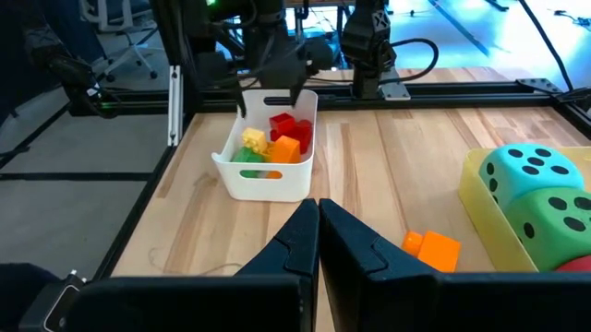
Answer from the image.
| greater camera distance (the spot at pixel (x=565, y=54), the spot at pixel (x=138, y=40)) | The spot at pixel (x=138, y=40). |
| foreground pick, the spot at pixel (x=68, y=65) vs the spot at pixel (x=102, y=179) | The spot at pixel (x=68, y=65). |
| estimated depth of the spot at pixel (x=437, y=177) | 0.5 m. |
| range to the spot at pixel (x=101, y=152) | 1.9 m. |
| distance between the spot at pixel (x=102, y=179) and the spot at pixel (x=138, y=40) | 2.1 m. |
